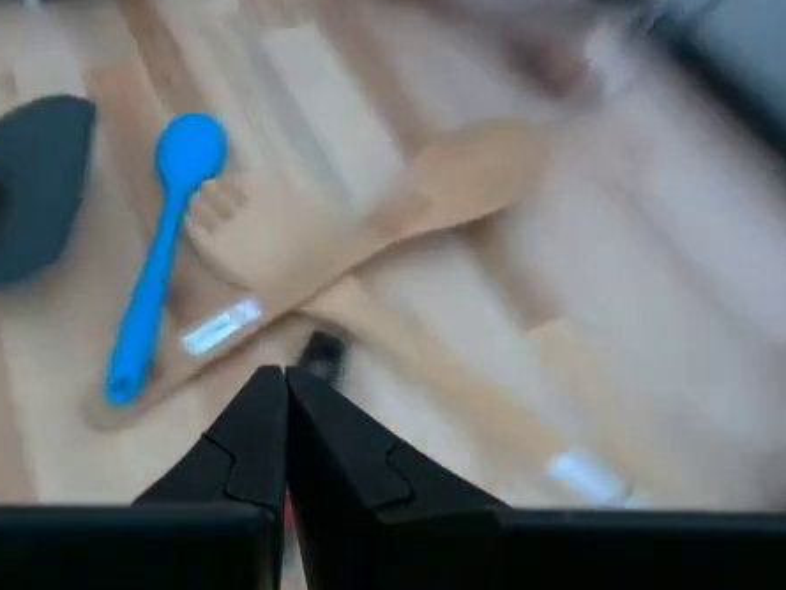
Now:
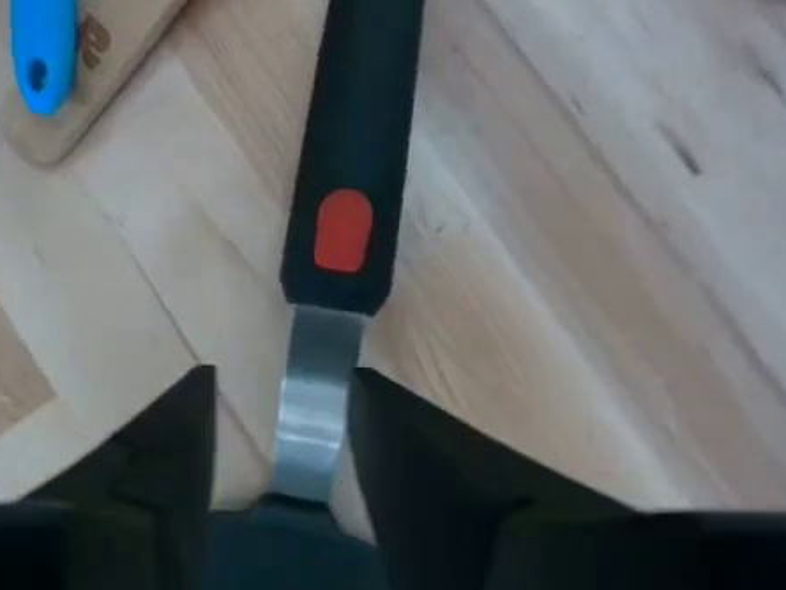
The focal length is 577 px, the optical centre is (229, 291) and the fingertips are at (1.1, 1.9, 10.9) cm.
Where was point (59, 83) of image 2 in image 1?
[129, 392]
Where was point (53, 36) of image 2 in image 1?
[137, 367]
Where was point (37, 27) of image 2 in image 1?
[130, 360]
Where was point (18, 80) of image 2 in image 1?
[106, 385]
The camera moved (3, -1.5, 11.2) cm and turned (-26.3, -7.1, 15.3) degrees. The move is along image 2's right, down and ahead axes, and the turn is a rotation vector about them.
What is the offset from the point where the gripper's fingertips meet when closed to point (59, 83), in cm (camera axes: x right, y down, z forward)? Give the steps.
In image 1: (129, 392)
Lens distortion: small
Corrected for the turn = (129, 392) rotated by (26.3, 7.1, -15.3) degrees = (195, 139)
Shift in x = 195 − 59 = 136 px
Pixels from centre = 195 − 229 = -34 px
Depth = (focal length × move right − pixels from centre × move ahead) ÷ shift = (577 × 3 − (-34) × 11.2) ÷ 136 = (1731 − (-380.8)) ÷ 136 = 2111.8 ÷ 136 = 15.5 cm
Right of the camera = (x − centre x) × depth ÷ focal length = (59 − 229) × 15.5 ÷ 577 = -4.6 cm
Down from the camera = (y − centre y) × depth ÷ focal length = (83 − 291) × 15.5 ÷ 577 = -5.6 cm
Offset = (right, down, depth) − fingertips = (-4.6, -5.6, 15.5) − (1.1, 1.9, 10.9) = (-5.7, -7.5, 4.6) cm
Between the fingers? no
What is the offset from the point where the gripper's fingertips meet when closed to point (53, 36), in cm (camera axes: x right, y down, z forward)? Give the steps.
In image 1: (137, 367)
Lens distortion: small
Corrected for the turn = (137, 367) rotated by (26.3, 7.1, -15.3) degrees = (195, 111)
Shift in x = 195 − 53 = 142 px
Pixels from centre = 195 − 229 = -34 px
Depth = (focal length × move right − pixels from centre × move ahead) ÷ shift = (577 × 3 − (-34) × 11.2) ÷ 142 = (1731 − (-380.8)) ÷ 142 = 2111.8 ÷ 142 = 14.9 cm
Right of the camera = (x − centre x) × depth ÷ focal length = (53 − 229) × 14.9 ÷ 577 = -4.5 cm
Down from the camera = (y − centre y) × depth ÷ focal length = (36 − 291) × 14.9 ÷ 577 = -6.6 cm
Offset = (right, down, depth) − fingertips = (-4.5, -6.6, 14.9) − (1.1, 1.9, 10.9) = (-5.6, -8.5, 4.0) cm
Between the fingers? no
